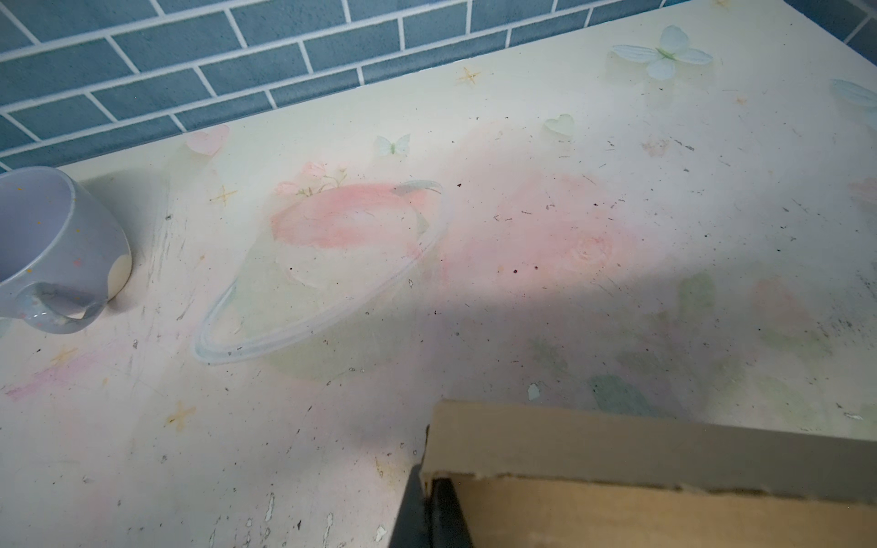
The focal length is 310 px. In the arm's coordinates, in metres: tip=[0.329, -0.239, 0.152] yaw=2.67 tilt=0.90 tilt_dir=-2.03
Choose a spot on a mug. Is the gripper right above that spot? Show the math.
Mug: pixel (65, 252)
Where the gripper would land: (427, 462)
Error right in the picture ≈ -0.278 m
Error up in the picture ≈ 0.142 m
Picture right, in the arm's axes = (cos(yaw), sin(yaw)) = (cos(2.67), sin(2.67)) = (-0.891, 0.454)
Picture up, in the arm's axes = (-sin(yaw), cos(yaw)) = (-0.454, -0.891)
Move = error right × picture right + error up × picture up = -0.278 × (-0.891, 0.454) + 0.142 × (-0.454, -0.891) = (0.183, -0.253) m
Goal = tip + move = (0.329, -0.239) + (0.183, -0.253) = (0.512, -0.492) m
Length of the move = √(0.183² + (-0.253)²) = 0.312 m
Lined up (within 0.02 m)? 0.312 ≥ 0.02, so no
